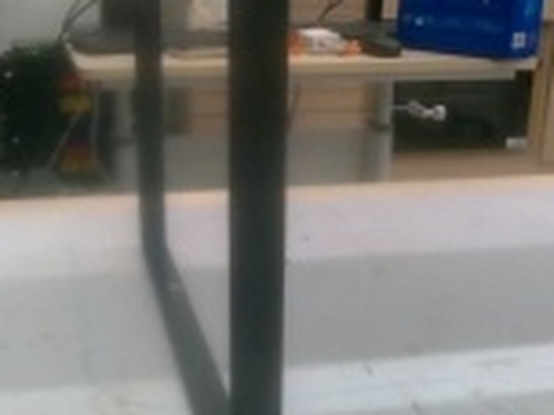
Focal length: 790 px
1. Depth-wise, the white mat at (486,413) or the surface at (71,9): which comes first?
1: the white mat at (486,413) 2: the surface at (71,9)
1: the white mat at (486,413)
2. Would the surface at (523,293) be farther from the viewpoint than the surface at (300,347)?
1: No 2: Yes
2: Yes
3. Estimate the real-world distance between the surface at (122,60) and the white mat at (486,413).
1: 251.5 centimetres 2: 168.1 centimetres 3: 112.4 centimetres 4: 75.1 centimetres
3: 112.4 centimetres
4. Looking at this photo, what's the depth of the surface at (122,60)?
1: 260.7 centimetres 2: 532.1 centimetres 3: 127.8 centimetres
3: 127.8 centimetres
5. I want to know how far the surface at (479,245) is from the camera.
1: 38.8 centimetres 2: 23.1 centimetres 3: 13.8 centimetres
1: 38.8 centimetres
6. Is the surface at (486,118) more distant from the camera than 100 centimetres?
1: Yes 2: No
1: Yes
